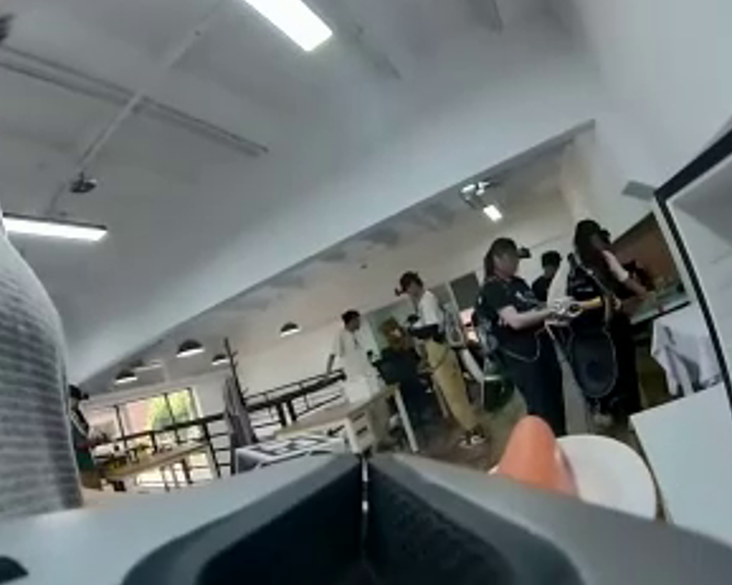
Seen from the camera, point (464,173) lies at a depth of 2.77m.
The range from the camera to point (186,274) is 3.84m.
Relative to the camera, point (183,426) sits at a depth of 3.85m.
Judging by eye, point (388,436) is 3.81m from the camera.
The photo places point (284,105) at a depth of 2.98m.
The camera sees point (586,87) at a depth of 2.37m.
